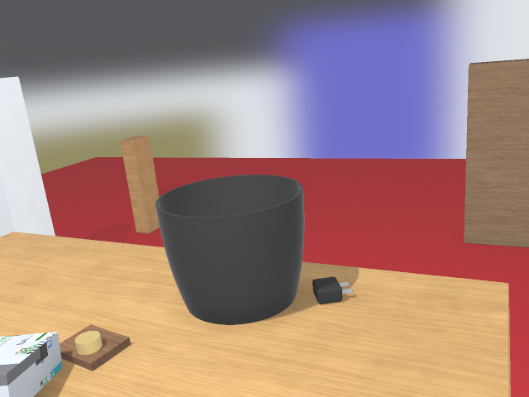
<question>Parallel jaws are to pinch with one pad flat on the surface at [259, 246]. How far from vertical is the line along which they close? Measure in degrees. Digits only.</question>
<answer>86</answer>
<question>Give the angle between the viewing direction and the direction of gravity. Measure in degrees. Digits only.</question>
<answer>74</answer>
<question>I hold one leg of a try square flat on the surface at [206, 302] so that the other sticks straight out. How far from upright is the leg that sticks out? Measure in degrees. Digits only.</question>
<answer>78</answer>
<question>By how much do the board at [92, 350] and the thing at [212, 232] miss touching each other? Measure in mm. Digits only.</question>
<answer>97</answer>
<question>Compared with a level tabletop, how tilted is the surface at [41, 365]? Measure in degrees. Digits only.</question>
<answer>90</answer>
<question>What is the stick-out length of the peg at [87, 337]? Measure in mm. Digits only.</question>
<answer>16</answer>
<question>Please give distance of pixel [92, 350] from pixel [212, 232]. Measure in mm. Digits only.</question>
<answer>223</answer>
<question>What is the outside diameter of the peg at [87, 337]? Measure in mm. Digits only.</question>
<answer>33</answer>
